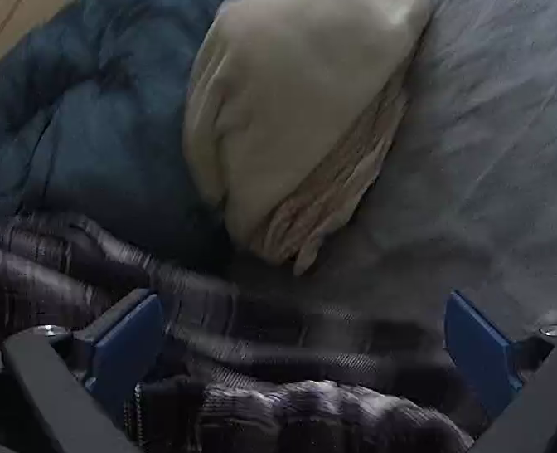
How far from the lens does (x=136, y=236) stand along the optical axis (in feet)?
3.023

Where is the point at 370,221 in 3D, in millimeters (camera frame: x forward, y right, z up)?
(841, 126, 6)

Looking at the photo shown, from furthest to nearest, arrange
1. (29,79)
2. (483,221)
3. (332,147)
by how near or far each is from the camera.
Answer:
(29,79)
(332,147)
(483,221)

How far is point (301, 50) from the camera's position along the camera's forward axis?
0.835 m

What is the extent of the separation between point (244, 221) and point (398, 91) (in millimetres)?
294

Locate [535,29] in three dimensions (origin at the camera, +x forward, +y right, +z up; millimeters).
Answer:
(731, 338, 254)

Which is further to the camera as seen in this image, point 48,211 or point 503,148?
point 48,211

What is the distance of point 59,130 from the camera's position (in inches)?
40.15

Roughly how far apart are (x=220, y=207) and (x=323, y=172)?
19.4 cm

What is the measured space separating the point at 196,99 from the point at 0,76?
51.3cm

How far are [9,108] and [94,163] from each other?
30.7 cm

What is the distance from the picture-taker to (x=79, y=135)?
0.985 metres

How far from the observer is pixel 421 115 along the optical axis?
851mm

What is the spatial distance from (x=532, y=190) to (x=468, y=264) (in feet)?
0.363

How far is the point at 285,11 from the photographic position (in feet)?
2.821

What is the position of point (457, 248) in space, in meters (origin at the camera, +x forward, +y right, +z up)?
(0.700, 0.208, -0.028)

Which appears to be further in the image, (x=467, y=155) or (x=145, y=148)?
(x=145, y=148)

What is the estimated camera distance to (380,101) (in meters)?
0.846

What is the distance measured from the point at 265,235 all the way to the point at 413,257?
0.764ft

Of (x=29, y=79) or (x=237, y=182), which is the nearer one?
(x=237, y=182)

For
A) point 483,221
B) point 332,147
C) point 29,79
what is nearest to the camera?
point 483,221

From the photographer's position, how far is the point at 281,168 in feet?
2.799

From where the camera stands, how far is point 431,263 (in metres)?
0.726
